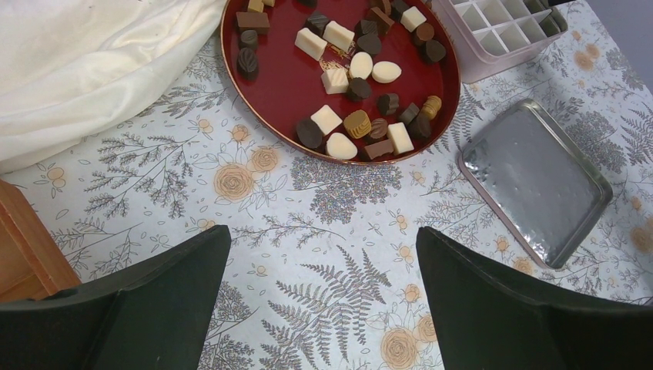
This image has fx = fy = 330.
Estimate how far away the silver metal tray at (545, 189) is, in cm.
42.8
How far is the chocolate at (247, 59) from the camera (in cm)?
38.3
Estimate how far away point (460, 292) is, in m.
0.102
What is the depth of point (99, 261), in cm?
28.6
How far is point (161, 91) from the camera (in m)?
0.318
